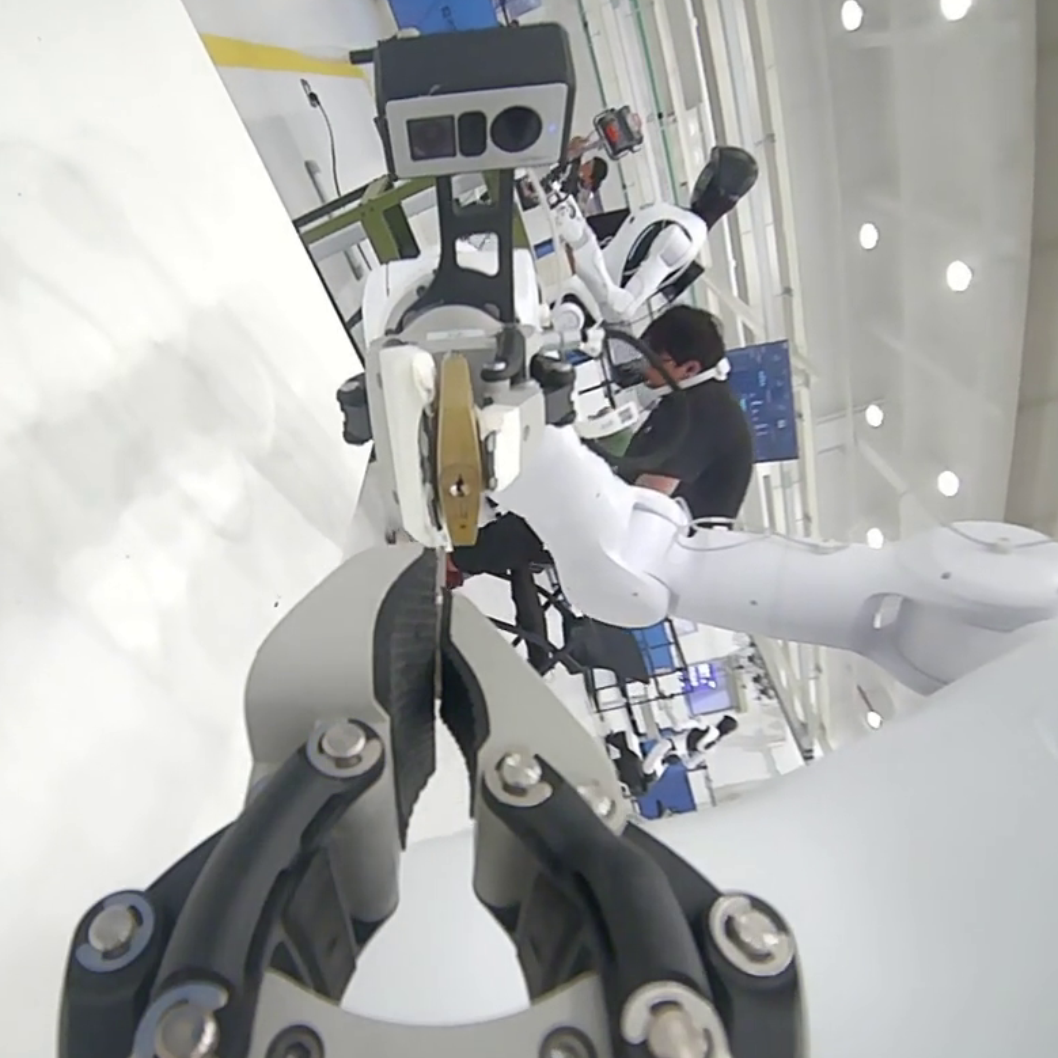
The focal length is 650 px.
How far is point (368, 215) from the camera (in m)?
1.593
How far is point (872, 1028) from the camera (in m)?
0.282
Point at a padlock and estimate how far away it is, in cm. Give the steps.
Position in the image: (457, 470)
Edges: (461, 355), (461, 546)
Size in pixels = 546 - 355 = 191 px
Actual size ≈ 5.4 cm
Distance from the camera = focal length × actual size / size in pixels = 650 × 5.4 / 191 = 18.4 cm
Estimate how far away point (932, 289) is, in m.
4.173
